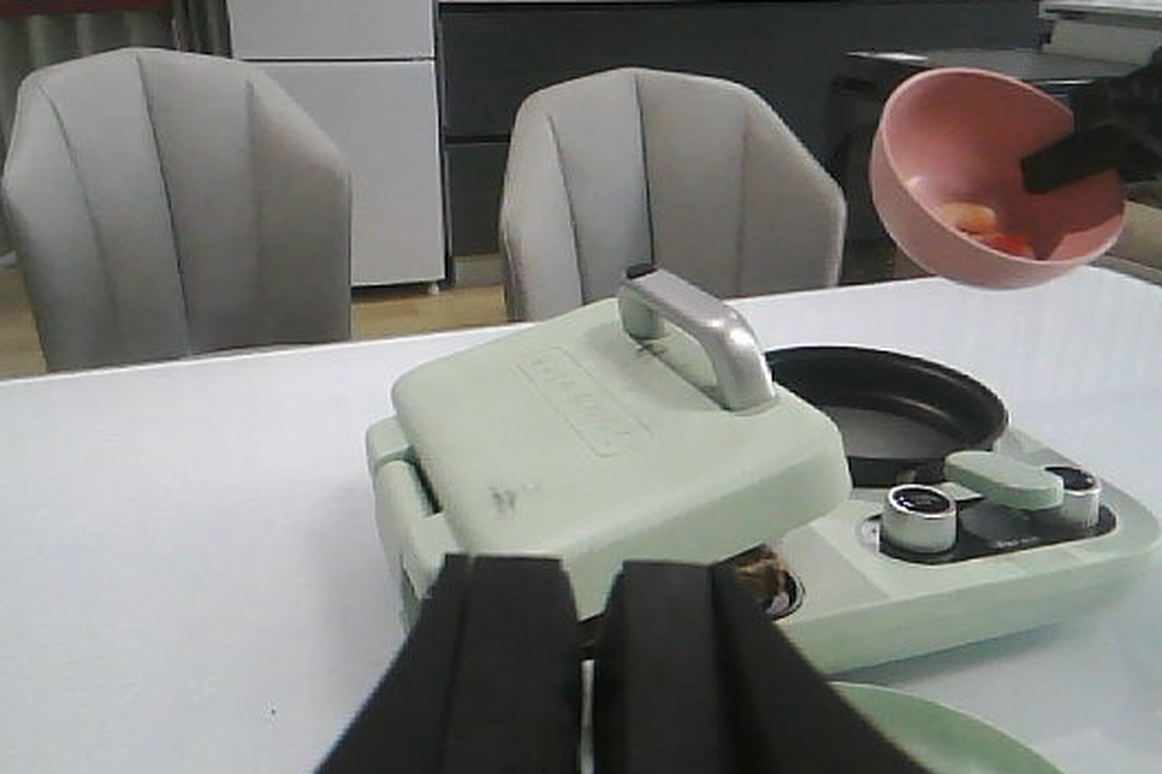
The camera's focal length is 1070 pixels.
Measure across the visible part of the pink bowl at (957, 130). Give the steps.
Actual size ≈ 12.8 cm
Edge pixels: (874, 151), (1121, 213)
Size in the image = √((1121 − 874)² + (213 − 151)²) = 255 px
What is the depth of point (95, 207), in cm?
158.2
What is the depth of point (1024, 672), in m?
0.52
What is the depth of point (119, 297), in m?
1.62
